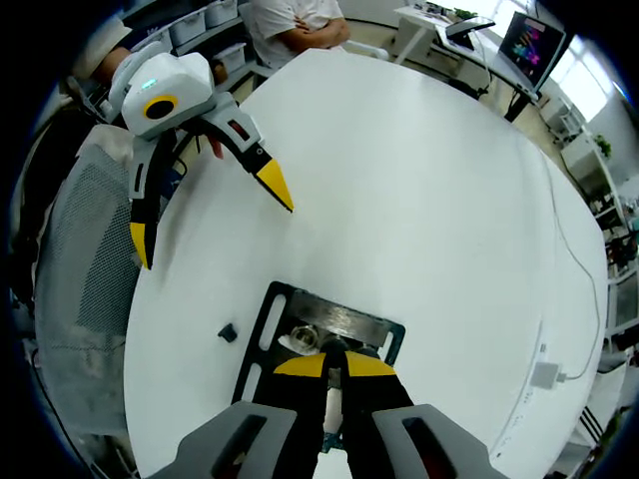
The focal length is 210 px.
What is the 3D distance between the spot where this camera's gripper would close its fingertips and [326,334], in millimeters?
21

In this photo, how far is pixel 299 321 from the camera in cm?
15.4

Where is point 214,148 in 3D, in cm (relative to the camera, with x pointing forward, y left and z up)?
(19.2, 13.1, 12.0)

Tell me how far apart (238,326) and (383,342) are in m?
0.14

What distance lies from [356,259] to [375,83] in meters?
0.33

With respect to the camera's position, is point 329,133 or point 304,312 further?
point 329,133

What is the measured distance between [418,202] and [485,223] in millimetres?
106

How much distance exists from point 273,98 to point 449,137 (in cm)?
28.8

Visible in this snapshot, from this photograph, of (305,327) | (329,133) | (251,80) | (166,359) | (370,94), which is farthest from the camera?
(251,80)

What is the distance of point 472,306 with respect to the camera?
199mm

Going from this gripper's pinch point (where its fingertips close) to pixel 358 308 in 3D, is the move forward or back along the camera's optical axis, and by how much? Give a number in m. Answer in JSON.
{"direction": "forward", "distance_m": 0.070}

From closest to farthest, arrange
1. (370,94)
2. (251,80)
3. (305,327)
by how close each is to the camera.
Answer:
1. (305,327)
2. (370,94)
3. (251,80)

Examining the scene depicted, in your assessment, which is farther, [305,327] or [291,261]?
[291,261]

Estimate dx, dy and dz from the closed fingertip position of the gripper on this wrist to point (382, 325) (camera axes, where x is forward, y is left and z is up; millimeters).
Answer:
(26, -36, 7)

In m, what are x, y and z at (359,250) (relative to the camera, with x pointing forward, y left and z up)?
(0.209, -0.029, 0.003)

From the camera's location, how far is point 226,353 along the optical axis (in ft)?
0.59

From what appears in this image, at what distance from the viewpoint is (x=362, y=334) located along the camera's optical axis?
0.15 meters

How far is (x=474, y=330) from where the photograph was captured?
0.19 meters

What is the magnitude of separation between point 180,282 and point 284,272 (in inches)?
4.90

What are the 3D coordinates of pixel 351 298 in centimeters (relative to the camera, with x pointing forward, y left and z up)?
(19.7, -2.0, -4.3)

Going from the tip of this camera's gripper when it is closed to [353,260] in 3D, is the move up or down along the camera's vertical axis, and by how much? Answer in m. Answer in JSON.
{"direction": "up", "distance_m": 0.055}

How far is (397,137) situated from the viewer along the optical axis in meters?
0.25

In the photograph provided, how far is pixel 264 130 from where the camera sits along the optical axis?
0.24 metres

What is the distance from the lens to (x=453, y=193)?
0.762ft

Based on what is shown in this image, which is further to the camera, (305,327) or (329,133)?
(329,133)

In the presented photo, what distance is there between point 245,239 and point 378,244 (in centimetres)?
13.8

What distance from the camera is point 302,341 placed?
0.14 m
